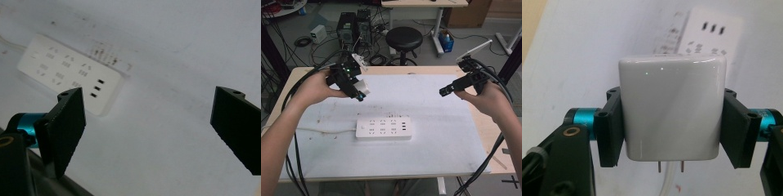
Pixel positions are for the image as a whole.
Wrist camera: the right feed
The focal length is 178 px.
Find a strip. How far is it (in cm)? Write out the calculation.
Position in the image: (708, 34)
Endpoints: (684, 31), (735, 47)
Apparent span = √((735 − 684)² + (47 − 31)²) = 53 px
Actual span ≈ 8.5 cm
Distance = focal length × actual span / apparent span = 178 × 8.5 / 53 = 28.5 cm
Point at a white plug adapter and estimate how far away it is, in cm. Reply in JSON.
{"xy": [672, 108], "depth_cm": 9.0}
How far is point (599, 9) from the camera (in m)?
0.34
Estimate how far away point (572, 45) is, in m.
0.34
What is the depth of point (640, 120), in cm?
9.2
